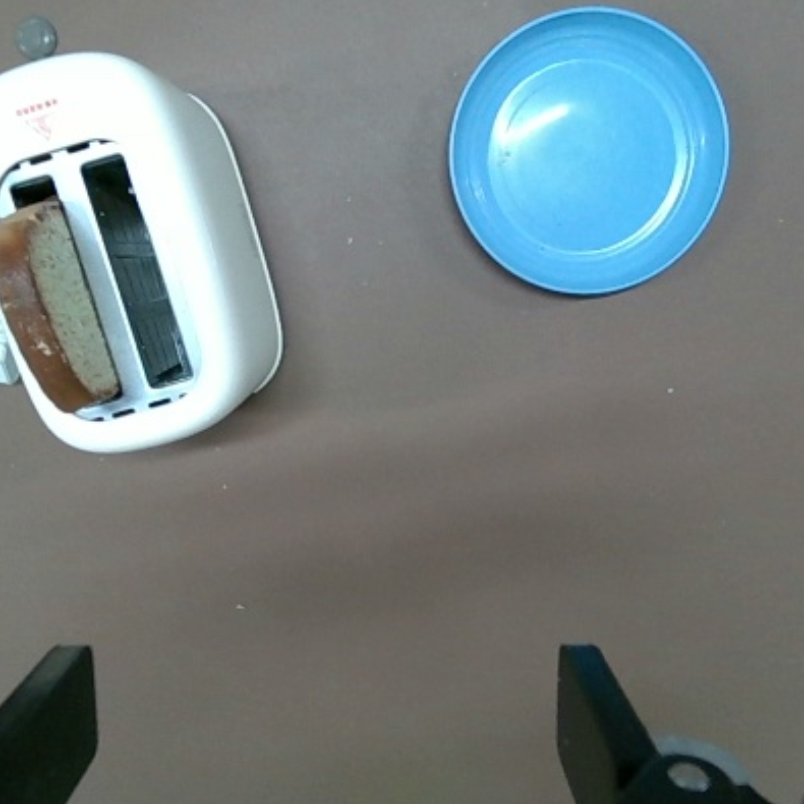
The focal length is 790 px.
Q: Taking the top-left corner as the origin, which would have the maximum y pixel coordinate, the toaster near (84, 131) or the bread slice near (35, 265)?
A: the bread slice
Q: If the arm reached for the image centre instead of the bread slice near (35, 265), which way would it be off from the bread slice near (35, 265), right or left?
A: right
